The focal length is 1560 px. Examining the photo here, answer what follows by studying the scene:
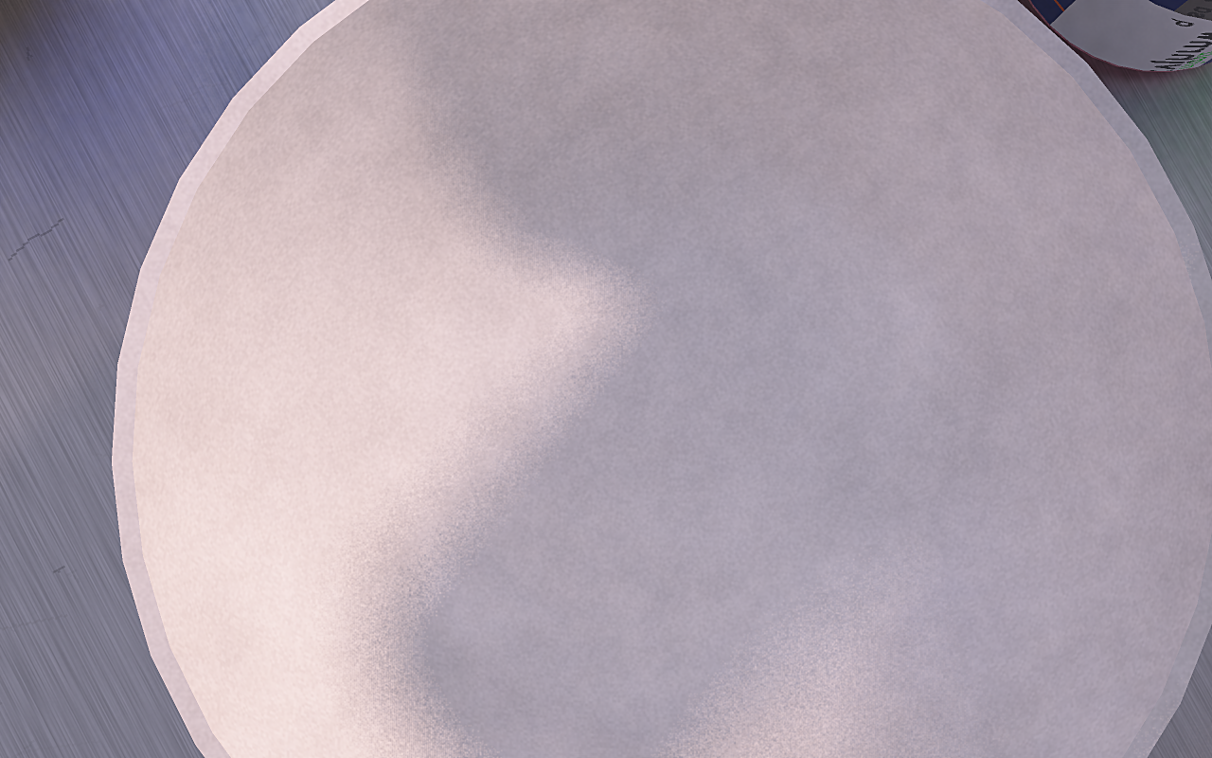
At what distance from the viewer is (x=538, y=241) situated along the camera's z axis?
0.272 m

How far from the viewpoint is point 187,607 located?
0.231m

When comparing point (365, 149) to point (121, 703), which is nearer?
point (365, 149)

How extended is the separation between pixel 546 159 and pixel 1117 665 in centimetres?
12.3

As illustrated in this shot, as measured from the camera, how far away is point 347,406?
0.263 m

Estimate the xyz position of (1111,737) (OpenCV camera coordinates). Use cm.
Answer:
(7.4, 5.2, 22.8)

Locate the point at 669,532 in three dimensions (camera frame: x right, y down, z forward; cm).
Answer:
(1.1, 2.7, 27.1)

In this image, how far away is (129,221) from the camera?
10.94 inches

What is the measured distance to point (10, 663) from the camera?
0.274m

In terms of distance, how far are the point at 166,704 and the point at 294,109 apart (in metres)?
0.109

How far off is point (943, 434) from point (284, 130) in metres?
0.121

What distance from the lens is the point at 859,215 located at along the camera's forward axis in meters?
0.267

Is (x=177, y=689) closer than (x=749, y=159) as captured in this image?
Yes

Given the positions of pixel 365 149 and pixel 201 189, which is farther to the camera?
pixel 365 149

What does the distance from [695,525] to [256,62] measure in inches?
4.48

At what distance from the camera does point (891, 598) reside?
26.7 centimetres

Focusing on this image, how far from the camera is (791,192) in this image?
270 millimetres
